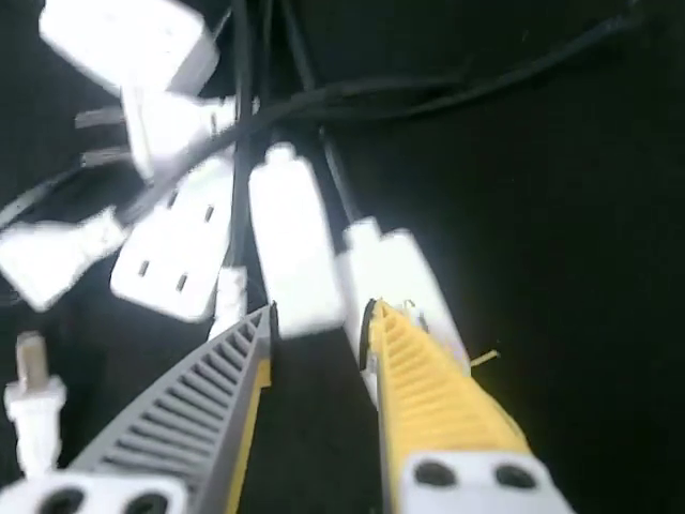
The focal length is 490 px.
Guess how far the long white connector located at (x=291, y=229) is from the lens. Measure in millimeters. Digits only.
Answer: 150
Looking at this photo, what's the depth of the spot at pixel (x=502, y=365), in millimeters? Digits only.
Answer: 161
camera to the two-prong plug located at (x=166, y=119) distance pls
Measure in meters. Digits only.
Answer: 0.152
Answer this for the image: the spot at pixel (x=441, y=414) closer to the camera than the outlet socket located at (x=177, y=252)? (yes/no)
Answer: yes
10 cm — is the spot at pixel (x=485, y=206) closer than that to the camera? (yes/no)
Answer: no
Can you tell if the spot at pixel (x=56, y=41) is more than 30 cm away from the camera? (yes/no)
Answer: no
